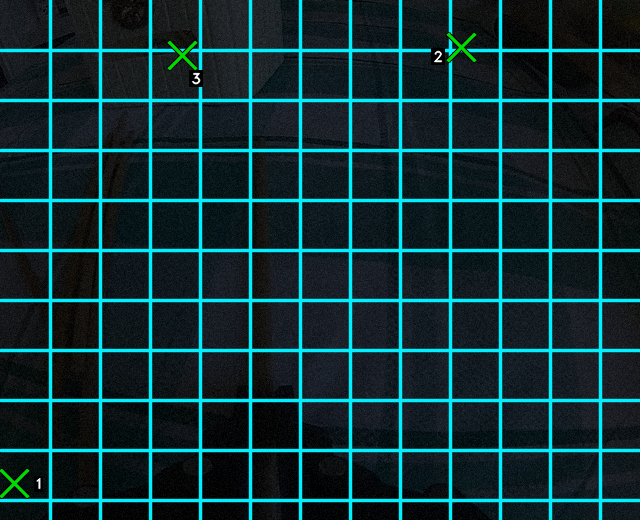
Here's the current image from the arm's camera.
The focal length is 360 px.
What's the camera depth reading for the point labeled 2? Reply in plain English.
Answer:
The point labeled 2 appears at a camera distance of 412 millimeters.
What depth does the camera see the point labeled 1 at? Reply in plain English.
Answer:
In this image, the depth of the point labeled 1 is roughly 83 millimeters.
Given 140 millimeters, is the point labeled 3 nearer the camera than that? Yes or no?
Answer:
no
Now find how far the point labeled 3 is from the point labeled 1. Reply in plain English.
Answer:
Going straight from the point labeled 1 to the point labeled 3 covers 284 millimeters.
